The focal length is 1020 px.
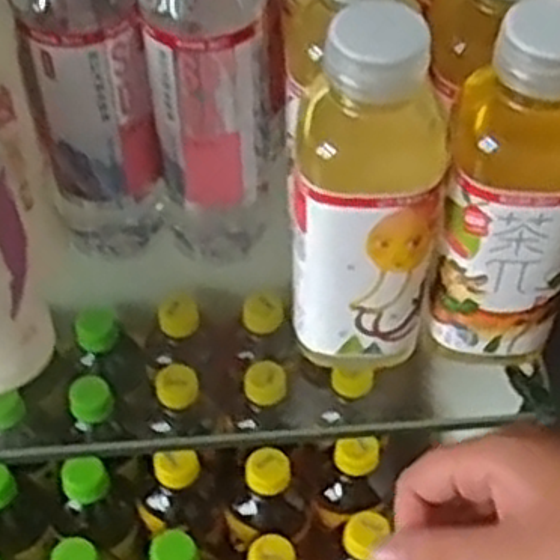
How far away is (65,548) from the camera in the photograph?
678mm

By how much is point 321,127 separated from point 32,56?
0.144 meters

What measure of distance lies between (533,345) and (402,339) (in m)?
0.066

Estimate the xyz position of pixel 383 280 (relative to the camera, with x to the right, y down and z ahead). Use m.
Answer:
(0.047, 0.001, 0.472)

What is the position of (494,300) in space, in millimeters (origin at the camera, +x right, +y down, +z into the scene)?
(100, 10, 478)

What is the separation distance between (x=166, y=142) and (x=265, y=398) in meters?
0.291

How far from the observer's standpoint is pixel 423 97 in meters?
0.426

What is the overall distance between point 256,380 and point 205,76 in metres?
0.334

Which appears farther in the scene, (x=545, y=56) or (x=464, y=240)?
(x=464, y=240)

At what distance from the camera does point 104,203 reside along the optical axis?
1.790 ft

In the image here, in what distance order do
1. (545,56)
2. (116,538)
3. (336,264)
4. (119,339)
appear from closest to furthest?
(545,56)
(336,264)
(116,538)
(119,339)

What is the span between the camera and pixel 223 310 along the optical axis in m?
0.848

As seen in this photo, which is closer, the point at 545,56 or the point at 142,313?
the point at 545,56

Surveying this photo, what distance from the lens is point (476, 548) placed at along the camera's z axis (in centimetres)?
42.2

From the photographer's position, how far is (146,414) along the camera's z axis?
0.810 m

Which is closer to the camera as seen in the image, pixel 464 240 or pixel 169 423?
pixel 464 240

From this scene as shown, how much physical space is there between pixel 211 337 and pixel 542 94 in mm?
490

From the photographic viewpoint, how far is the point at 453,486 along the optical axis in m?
0.447

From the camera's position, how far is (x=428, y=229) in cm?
44.8

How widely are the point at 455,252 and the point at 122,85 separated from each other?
0.577 feet

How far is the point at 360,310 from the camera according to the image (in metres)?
0.482

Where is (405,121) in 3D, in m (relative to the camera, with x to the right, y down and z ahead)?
(0.052, -0.065, 0.429)

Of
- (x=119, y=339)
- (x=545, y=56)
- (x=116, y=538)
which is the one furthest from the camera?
(x=119, y=339)
